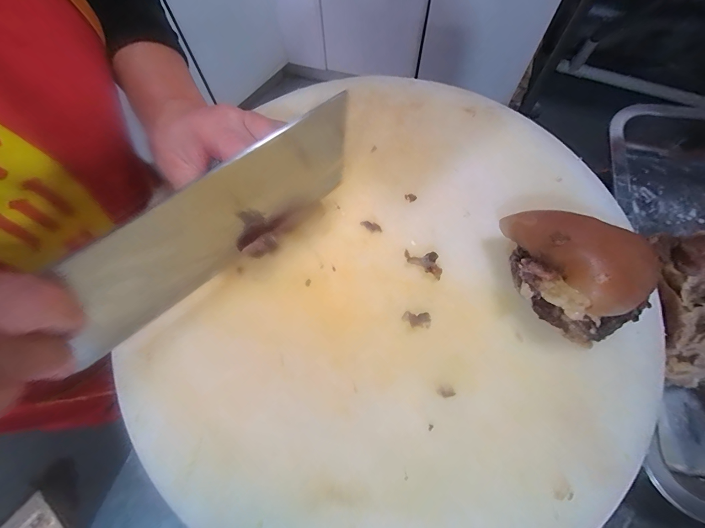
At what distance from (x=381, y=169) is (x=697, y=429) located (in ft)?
1.070

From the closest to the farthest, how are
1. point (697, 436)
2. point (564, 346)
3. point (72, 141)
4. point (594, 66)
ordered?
1. point (72, 141)
2. point (564, 346)
3. point (697, 436)
4. point (594, 66)

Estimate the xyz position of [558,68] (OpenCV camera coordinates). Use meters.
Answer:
(1.059, -1.002, 1.633)

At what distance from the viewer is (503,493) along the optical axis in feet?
0.593

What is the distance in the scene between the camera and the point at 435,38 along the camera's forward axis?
1.168 m

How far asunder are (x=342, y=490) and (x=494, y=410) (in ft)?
0.334

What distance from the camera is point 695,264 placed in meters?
0.234

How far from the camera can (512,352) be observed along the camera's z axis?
20.9 cm

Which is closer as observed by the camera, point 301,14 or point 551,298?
point 551,298

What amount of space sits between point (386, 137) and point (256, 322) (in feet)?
0.614

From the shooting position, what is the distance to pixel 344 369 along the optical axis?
0.208 metres

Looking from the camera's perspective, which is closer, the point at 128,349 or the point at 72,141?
the point at 72,141

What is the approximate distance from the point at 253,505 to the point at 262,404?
52mm

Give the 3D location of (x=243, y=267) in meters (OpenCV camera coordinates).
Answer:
(-0.080, 0.003, 0.232)

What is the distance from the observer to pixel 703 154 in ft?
1.107

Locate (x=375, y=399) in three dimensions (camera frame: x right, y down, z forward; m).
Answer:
(0.014, 0.086, 0.200)

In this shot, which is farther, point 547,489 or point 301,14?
point 301,14

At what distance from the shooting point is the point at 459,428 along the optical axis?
7.58 inches

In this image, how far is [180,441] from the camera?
19.3cm

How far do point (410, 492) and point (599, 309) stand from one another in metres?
0.147

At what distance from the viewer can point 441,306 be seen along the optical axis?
22.2cm

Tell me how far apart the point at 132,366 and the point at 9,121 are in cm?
14.7

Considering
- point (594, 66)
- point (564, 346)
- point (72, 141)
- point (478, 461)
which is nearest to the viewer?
point (72, 141)
